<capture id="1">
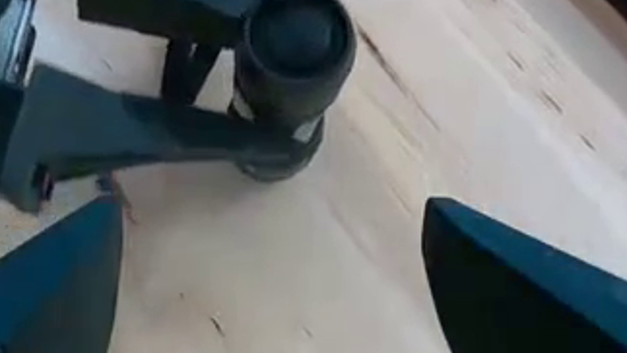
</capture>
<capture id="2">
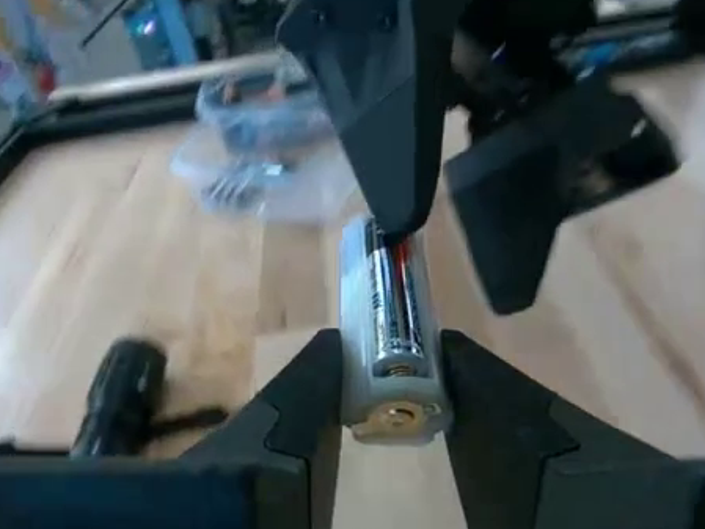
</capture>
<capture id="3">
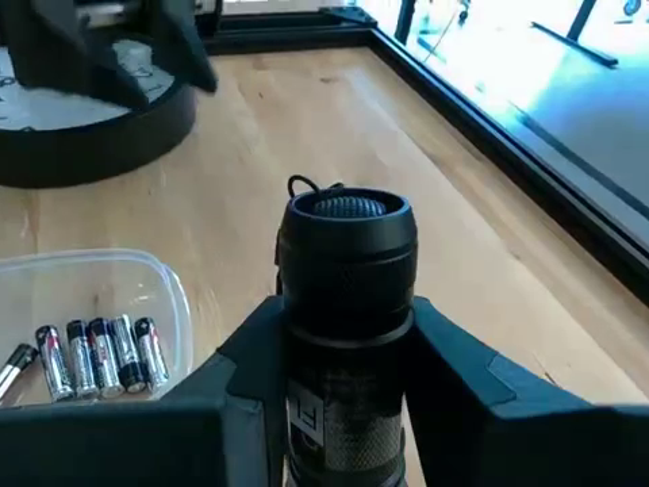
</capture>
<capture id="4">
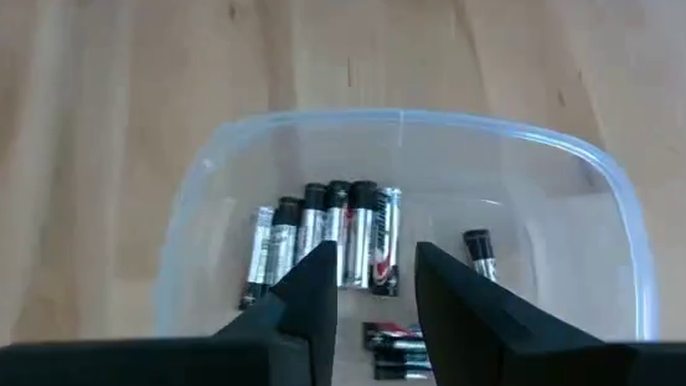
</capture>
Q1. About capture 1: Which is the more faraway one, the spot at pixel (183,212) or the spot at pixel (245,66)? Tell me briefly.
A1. The spot at pixel (183,212) is farther.

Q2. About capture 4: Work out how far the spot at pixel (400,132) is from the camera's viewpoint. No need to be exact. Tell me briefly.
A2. The spot at pixel (400,132) sits about 7 inches away.

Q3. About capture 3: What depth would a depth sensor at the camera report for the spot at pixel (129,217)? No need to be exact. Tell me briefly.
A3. Maybe 12 inches.

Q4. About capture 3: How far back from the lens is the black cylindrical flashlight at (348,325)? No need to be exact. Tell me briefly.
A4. Close to 3 inches.

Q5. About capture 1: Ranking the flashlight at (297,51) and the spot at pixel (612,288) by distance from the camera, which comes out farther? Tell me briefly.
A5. The flashlight at (297,51) is further.

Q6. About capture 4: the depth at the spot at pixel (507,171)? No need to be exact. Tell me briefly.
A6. Roughly 7 inches from the viewpoint.

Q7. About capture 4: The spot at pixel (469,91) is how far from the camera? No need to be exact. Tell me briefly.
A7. 7 inches, roughly.

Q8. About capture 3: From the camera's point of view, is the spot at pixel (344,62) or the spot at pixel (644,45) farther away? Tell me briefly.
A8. Probably the spot at pixel (644,45).

